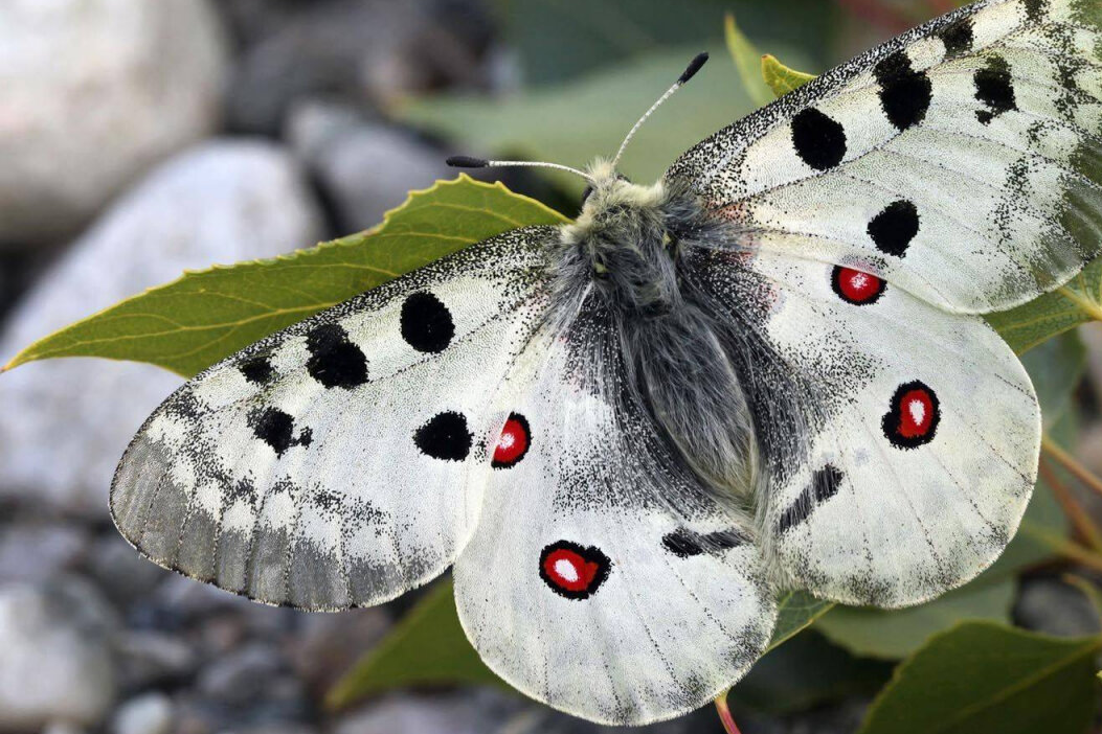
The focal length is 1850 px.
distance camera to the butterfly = 10.6 cm.
